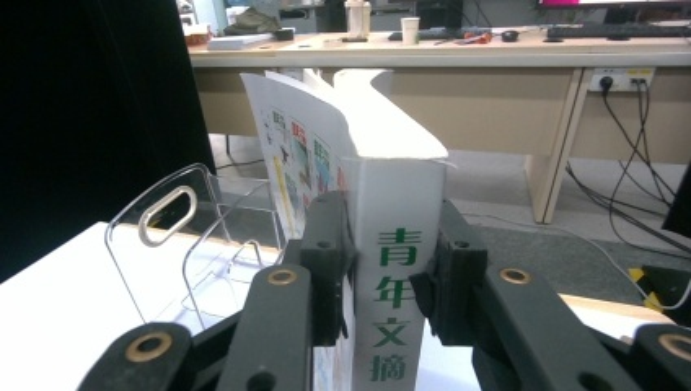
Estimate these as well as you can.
Depth of the spot at [127, 134] minus depth of the spot at [25, 253]? Round it.

approx. 1 ft

Judging from the image, how far is the spot at [25, 253] from the spot at [126, 88]? Round it.

approx. 2 ft

From the camera, how far is the spot at [62, 207]? Round it.

approx. 4 ft

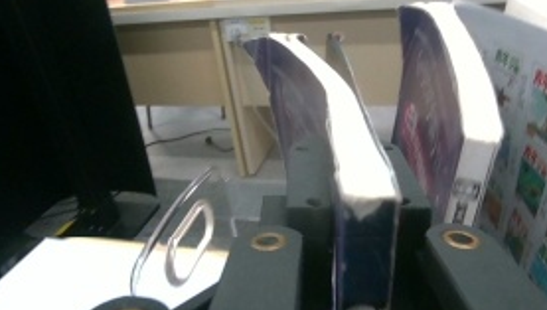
Judging from the image, how far is the spot at [259, 129] from the spot at [46, 44]? Round it.

approx. 3 ft

From the camera, how far is the spot at [259, 129]? Round it.

approx. 6 ft

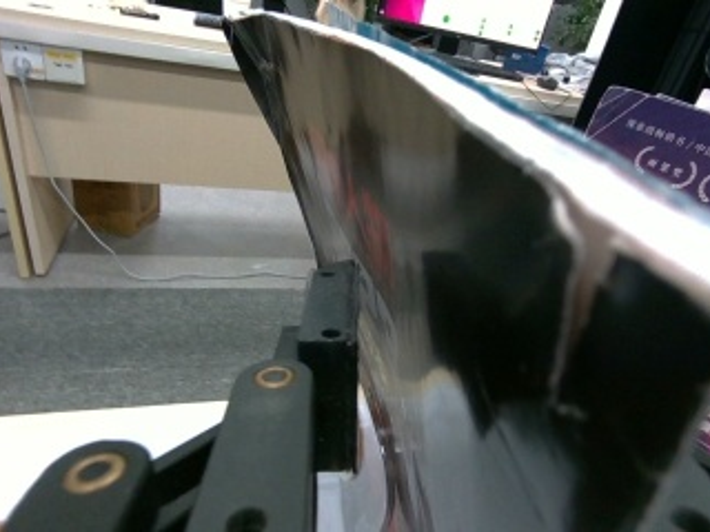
Judging from the image, how far is the spot at [196, 109] from the spot at [518, 21]? Round it.

approx. 4 ft

From the camera, how far is the spot at [518, 21]? Round it.

approx. 6 ft

